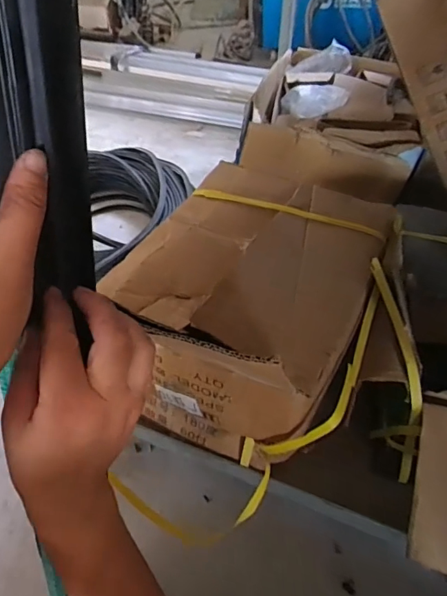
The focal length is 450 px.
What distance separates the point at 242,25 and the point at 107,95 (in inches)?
35.51

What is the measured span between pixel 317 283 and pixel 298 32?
2011 millimetres

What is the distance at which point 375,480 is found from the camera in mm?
652

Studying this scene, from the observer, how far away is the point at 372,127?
0.942 meters

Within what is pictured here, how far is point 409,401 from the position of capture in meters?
0.523

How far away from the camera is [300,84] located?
45.53 inches

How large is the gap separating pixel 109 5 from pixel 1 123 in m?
2.445

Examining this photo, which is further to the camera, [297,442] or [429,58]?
[429,58]

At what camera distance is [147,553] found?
0.647 meters

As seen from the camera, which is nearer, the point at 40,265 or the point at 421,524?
the point at 40,265

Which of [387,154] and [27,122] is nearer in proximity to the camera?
[27,122]

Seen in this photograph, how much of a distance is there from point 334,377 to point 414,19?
2.225ft

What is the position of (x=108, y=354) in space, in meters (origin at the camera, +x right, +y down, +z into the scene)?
(-0.070, 0.034, 0.271)

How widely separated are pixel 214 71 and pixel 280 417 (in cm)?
201.3

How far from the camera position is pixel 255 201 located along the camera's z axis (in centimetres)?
66.6

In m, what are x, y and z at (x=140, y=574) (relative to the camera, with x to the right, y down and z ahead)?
(-0.061, 0.202, 0.333)

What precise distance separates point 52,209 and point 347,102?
1001mm

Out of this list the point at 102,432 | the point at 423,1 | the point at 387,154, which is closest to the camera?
the point at 102,432

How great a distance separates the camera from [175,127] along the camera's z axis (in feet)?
5.858

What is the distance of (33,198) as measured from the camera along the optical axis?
24.1 cm

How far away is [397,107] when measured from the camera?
3.713 feet

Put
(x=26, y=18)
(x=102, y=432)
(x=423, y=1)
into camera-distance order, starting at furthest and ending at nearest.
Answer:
(x=423, y=1) → (x=102, y=432) → (x=26, y=18)

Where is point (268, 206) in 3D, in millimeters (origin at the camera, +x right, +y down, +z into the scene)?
(63, -133, 656)
